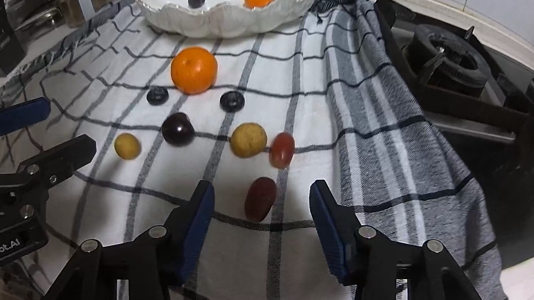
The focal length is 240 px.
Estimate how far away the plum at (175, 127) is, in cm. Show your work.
True size ≈ 2.7 cm
Edges: (169, 115), (185, 145)
Size in pixels = √((185 - 169)² + (145 - 115)²) = 34 px
Depth = focal length × true size / size in pixels = 240 × 2.7 / 34 = 19.1 cm
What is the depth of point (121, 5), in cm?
38.3
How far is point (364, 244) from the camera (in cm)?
6.8
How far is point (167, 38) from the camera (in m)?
0.309
